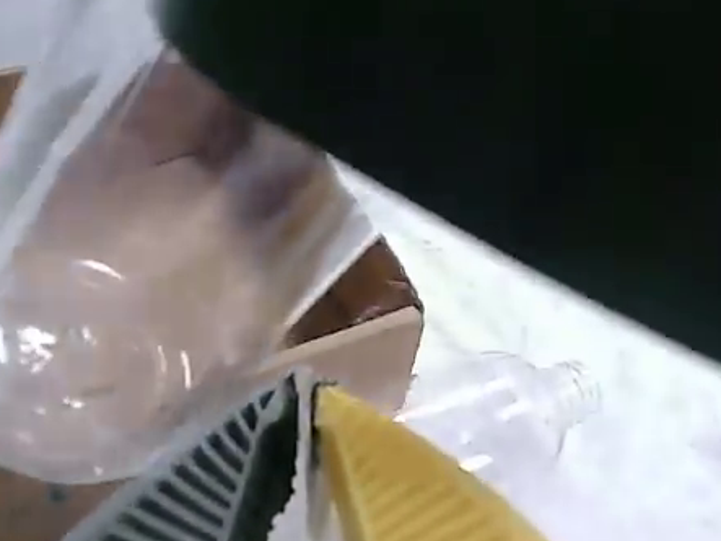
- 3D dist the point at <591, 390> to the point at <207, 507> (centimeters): 17.7
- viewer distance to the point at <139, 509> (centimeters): 9.2
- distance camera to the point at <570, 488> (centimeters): 22.2
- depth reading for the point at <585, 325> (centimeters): 26.0
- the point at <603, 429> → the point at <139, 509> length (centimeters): 17.7
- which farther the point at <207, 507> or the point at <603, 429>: point at <603, 429>
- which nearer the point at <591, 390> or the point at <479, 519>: point at <479, 519>
